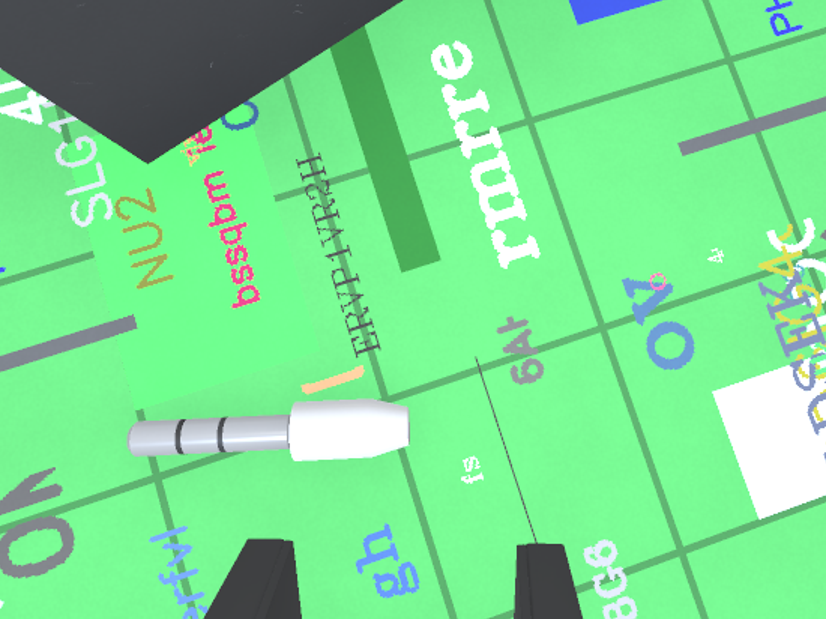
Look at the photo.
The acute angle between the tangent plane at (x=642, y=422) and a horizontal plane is 0 deg.
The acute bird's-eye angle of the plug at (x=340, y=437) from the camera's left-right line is 2 deg.
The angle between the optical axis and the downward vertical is 5 deg.
